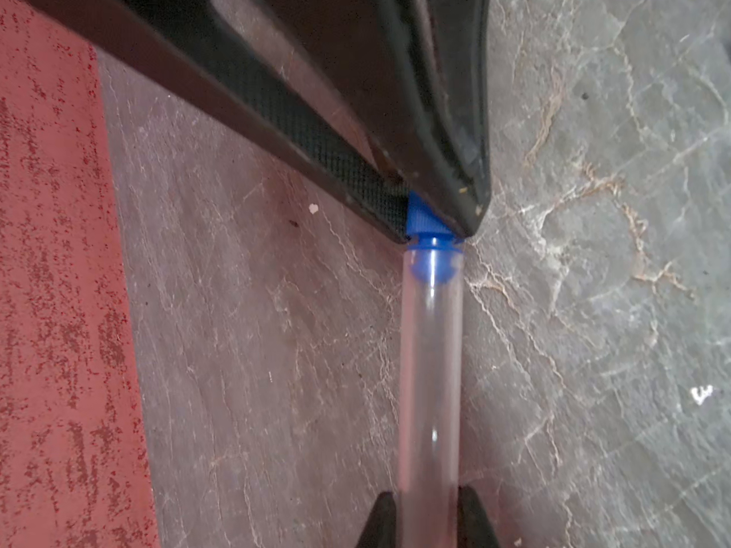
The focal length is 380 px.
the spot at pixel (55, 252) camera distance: 418 mm
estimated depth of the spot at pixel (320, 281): 214 mm
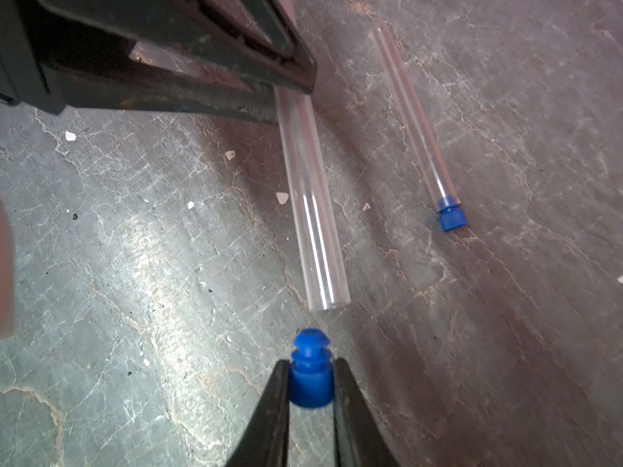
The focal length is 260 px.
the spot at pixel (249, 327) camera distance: 169 mm
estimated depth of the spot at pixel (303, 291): 174 mm
